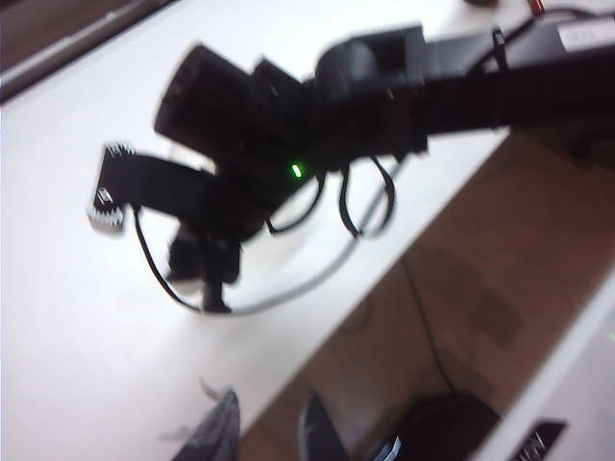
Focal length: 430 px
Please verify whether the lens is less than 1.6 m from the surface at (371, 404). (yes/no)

Yes.

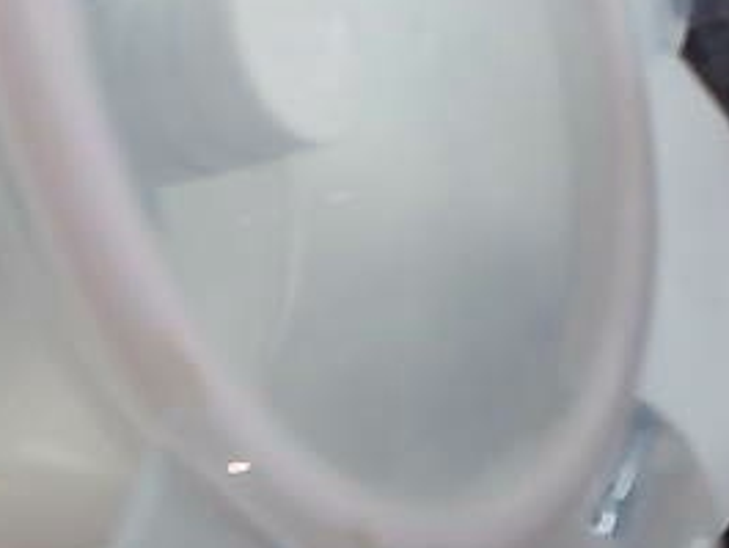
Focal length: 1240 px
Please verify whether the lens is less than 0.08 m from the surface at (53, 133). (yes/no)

No.

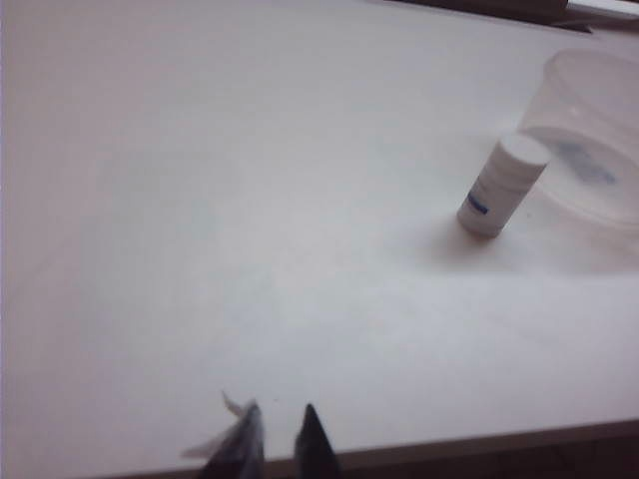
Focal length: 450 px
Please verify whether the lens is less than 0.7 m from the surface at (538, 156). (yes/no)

Yes.

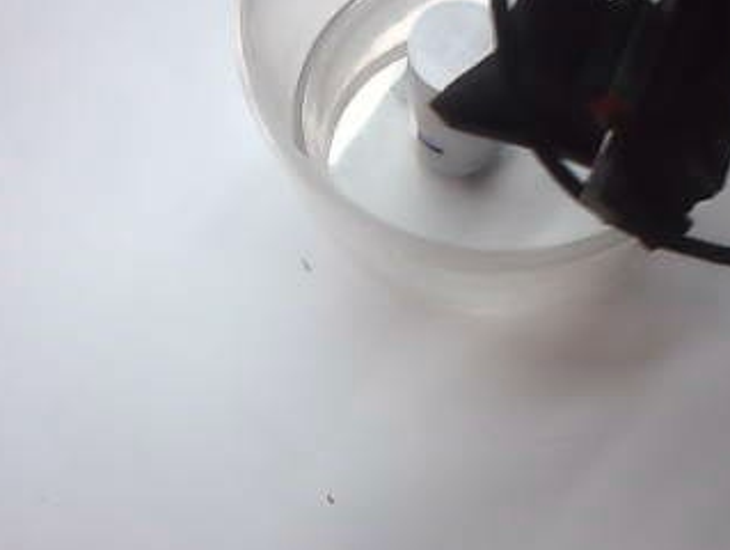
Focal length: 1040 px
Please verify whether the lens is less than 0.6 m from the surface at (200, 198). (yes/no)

Yes.

